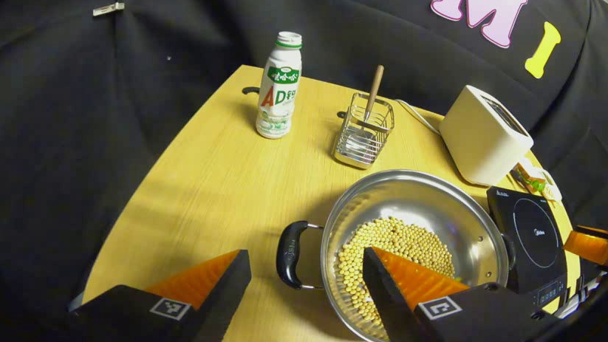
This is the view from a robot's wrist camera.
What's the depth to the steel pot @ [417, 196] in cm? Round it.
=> 32 cm
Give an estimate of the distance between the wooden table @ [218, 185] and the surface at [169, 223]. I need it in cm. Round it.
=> 9 cm
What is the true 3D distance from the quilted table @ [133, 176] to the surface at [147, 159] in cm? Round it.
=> quilted table not visible
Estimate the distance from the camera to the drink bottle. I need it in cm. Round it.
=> 33 cm
